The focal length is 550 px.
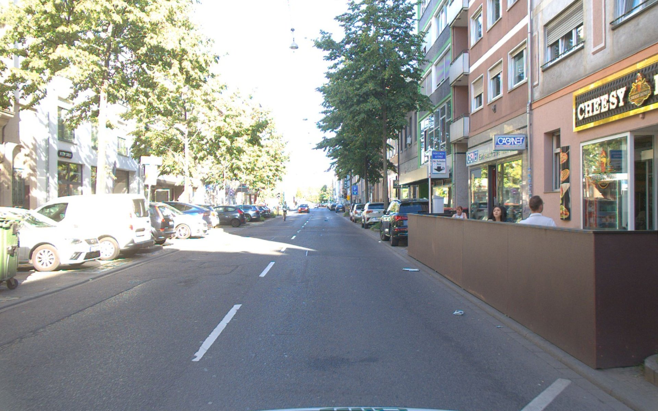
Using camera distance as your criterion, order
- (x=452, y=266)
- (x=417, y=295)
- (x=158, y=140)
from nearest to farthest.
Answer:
(x=417, y=295)
(x=452, y=266)
(x=158, y=140)

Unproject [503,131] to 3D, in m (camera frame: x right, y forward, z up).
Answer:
(6.36, 20.75, 2.53)

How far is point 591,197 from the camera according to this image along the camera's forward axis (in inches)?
563

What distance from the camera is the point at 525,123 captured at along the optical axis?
18.7m

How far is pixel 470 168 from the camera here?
2569 cm

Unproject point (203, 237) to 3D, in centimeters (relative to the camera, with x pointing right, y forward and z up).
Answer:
(-602, 2542, -154)

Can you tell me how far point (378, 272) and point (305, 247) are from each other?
6571mm

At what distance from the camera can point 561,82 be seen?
16.0m

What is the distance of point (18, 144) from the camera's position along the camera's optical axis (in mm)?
22453

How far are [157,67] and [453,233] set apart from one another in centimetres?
1225

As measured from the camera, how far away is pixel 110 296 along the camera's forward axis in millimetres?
9568

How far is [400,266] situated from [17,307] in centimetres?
814

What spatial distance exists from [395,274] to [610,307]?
702cm

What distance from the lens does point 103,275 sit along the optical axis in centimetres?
1261

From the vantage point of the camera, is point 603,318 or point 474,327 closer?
point 603,318

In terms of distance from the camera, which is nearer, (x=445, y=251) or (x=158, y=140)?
(x=445, y=251)

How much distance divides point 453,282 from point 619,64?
6502 mm

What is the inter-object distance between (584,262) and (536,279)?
1344mm

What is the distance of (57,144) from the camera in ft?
84.6

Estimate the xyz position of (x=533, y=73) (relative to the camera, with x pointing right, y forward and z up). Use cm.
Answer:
(649, 1803, 400)

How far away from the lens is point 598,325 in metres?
5.28

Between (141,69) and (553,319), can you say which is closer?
(553,319)

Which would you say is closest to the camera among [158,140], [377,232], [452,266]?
[452,266]
